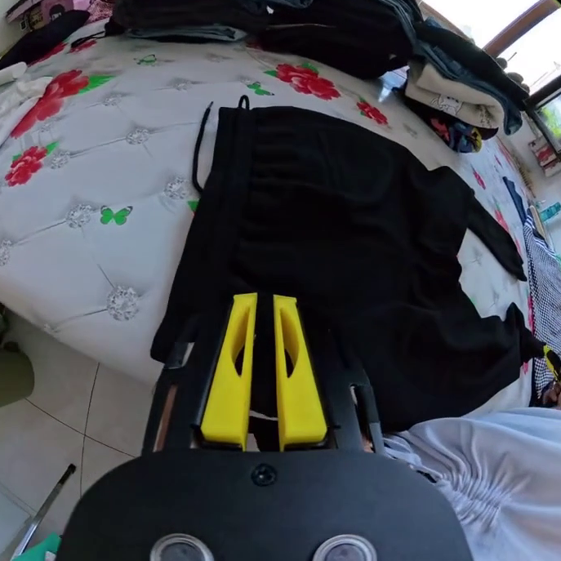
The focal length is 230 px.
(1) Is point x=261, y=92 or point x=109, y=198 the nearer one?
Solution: Point x=109, y=198
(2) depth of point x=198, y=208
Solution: 307 mm
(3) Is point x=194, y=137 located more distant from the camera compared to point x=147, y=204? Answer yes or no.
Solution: Yes
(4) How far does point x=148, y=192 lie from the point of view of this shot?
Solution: 305 mm
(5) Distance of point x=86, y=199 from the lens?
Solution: 267 mm
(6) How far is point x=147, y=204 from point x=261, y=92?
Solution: 391 mm
